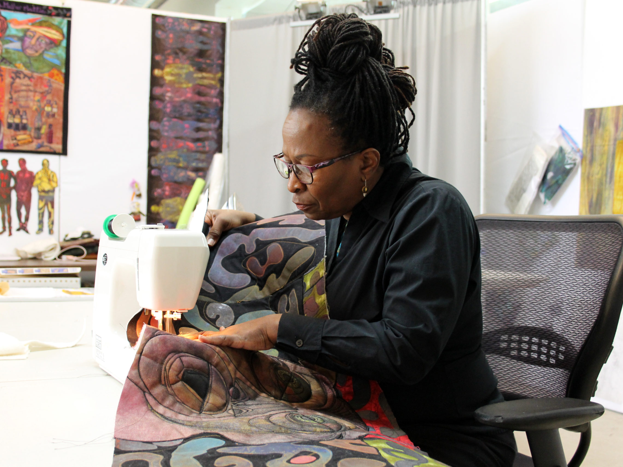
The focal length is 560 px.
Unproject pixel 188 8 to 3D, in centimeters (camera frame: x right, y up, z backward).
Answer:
(-103, 188, -467)

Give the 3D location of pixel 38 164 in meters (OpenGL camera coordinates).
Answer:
(-1.73, 0.44, -3.53)

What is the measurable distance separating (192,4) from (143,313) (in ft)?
13.2

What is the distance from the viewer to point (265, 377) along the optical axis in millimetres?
1029

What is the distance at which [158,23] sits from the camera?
3799 millimetres

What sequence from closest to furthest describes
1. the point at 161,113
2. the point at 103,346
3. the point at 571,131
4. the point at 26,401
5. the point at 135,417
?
the point at 135,417 → the point at 26,401 → the point at 103,346 → the point at 571,131 → the point at 161,113

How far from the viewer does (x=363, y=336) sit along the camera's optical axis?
976 mm

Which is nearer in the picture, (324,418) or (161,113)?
(324,418)

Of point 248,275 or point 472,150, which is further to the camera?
point 472,150

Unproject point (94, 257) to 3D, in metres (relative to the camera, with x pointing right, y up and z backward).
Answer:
(-1.37, -0.15, -3.51)

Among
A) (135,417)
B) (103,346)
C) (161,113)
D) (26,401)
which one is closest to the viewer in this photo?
(135,417)

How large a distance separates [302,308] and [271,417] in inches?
11.7

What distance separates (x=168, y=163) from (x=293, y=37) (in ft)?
3.94

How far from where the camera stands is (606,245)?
1.25 metres

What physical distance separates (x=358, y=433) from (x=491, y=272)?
0.74m

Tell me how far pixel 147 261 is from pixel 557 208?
2.81 m

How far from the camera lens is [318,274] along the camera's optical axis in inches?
45.8

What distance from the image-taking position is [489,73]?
372 centimetres

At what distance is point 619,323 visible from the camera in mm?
2980

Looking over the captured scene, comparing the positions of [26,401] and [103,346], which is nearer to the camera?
[26,401]

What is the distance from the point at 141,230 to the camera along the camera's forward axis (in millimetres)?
1171

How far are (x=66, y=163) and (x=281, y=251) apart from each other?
9.31 ft

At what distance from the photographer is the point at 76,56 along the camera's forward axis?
362 cm
